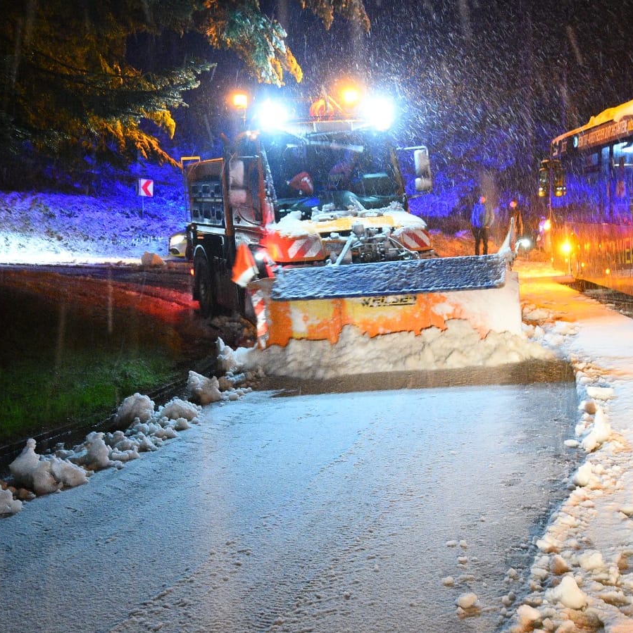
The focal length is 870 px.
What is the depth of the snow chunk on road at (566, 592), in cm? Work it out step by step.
Opposite edges: (558, 584), (582, 608)
Actual span: about 15.8 cm
Span in pixels = sqrt((582 - 558)^2 + (608 - 584)^2) = 34 px
Distance = focal length * actual span / span in pixels = 870 * 15.8 / 34 = 404.3 cm
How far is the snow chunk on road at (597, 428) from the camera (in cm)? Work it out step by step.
Opposite edges: (602, 409), (583, 449)
Actual span: about 33.9 cm
Span in pixels = sqrt((602 - 583)^2 + (449 - 409)^2) = 44 px
Distance = focal length * actual span / span in pixels = 870 * 33.9 / 44 = 670.3 cm
